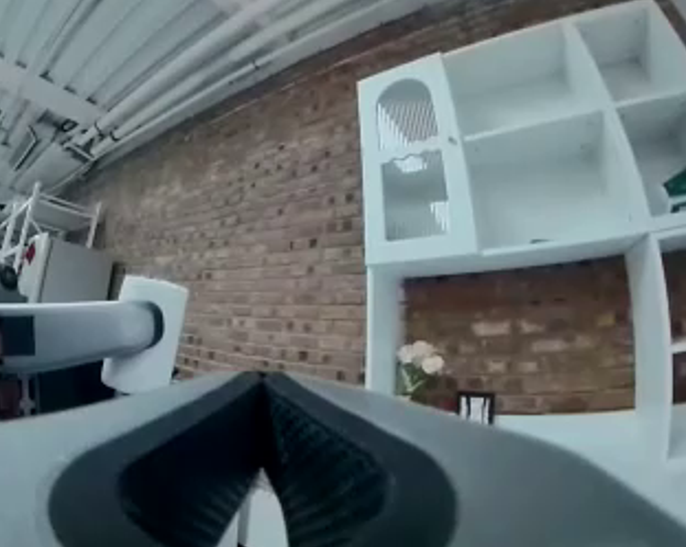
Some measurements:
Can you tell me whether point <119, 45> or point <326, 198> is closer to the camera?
The closer one is point <326, 198>.
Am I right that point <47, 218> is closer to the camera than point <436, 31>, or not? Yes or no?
no
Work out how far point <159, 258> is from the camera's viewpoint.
Roughly 2.04 m from the viewpoint.
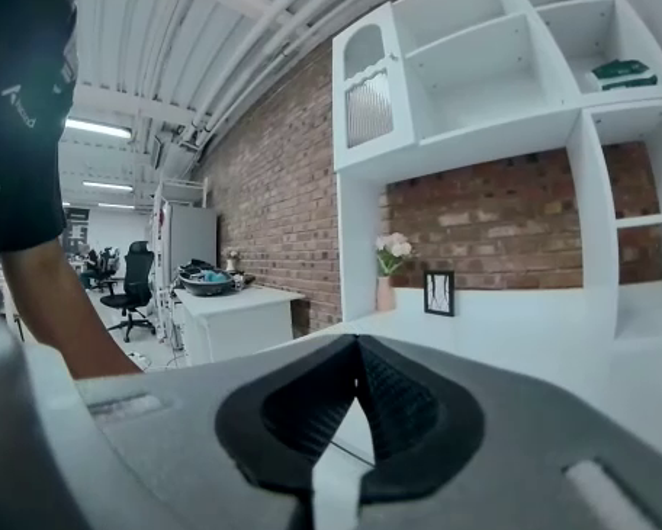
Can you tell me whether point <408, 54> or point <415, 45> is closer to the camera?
The closer one is point <408, 54>.
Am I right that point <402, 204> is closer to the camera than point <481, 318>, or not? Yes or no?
no
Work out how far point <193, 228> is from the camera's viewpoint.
Roughly 2.29 m from the viewpoint.
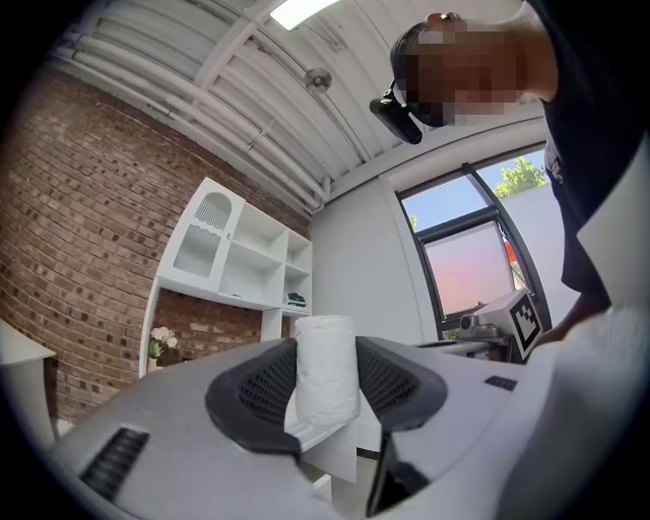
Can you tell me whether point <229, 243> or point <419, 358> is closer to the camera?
The closer one is point <419, 358>.
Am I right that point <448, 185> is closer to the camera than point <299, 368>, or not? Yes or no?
no
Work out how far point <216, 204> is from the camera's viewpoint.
Roughly 0.82 m from the viewpoint.
